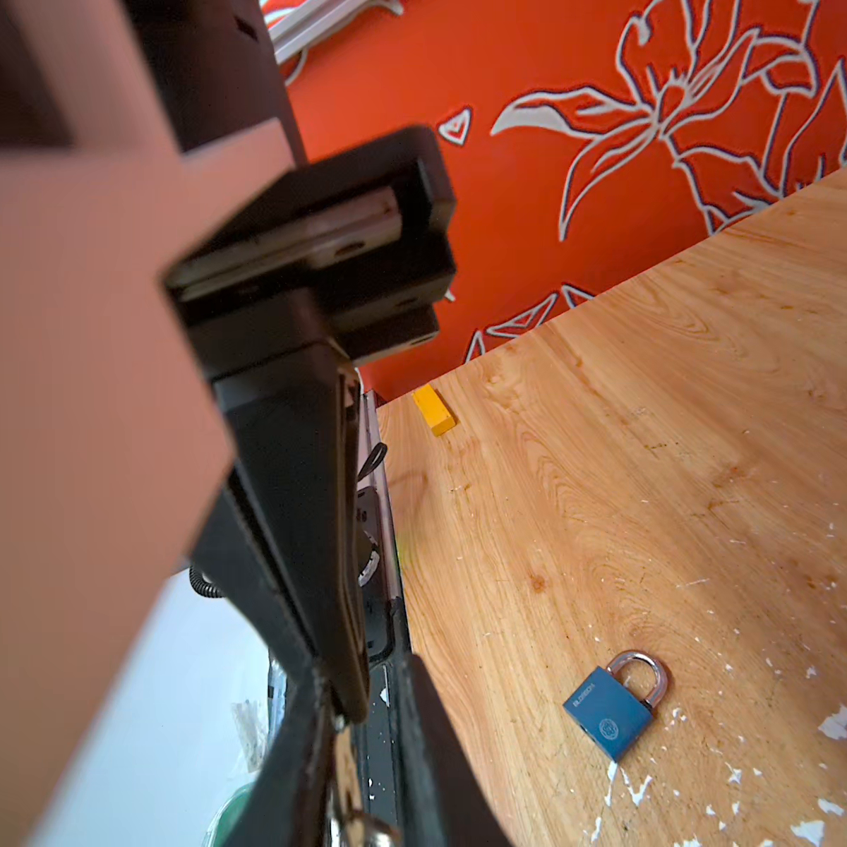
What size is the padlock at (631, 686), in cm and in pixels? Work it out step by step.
Real span ~ 6.6 cm
Endpoints: (589, 734), (656, 660)
Span in the image = sqrt((656 - 589)**2 + (734 - 660)**2) = 100 px
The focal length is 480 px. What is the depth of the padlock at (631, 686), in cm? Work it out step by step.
Depth = focal length * real span / span in the image = 480 * 6.6 / 100 = 31.7 cm
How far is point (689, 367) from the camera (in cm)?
47.1
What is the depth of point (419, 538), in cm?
48.0
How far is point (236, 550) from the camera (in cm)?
8.8
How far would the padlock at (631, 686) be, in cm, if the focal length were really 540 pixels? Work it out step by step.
Depth = focal length * real span / span in the image = 540 * 6.6 / 100 = 35.6 cm
